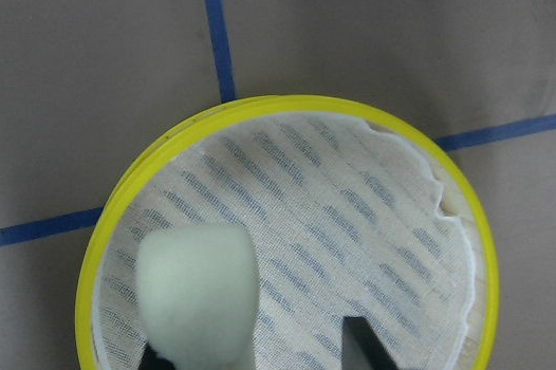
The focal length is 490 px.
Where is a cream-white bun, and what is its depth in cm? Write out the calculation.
Position in the image: (197, 294)
Endpoints: (142, 322), (255, 322)
Size in pixels = 255 - 142 = 113 px
True size ≈ 3.4 cm
Distance = focal length · true size / size in pixels = 490 · 3.4 / 113 = 14.7 cm
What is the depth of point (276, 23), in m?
0.288
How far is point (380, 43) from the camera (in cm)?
30.0
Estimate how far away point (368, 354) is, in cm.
13.3
